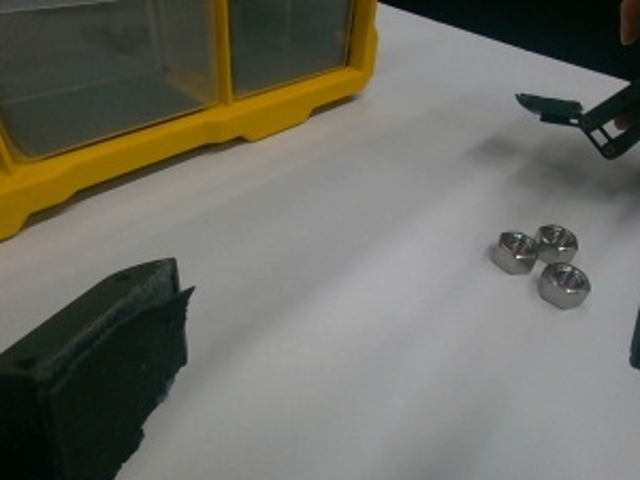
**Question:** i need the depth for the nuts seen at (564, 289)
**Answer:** I'd estimate 21.0 centimetres.

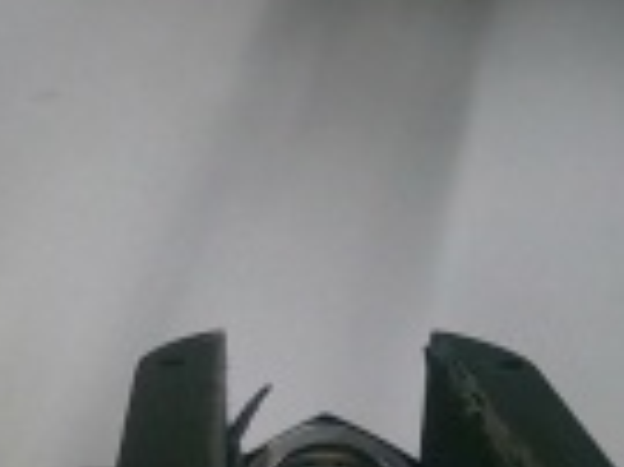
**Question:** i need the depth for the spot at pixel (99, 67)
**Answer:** I'd estimate 23.7 centimetres.

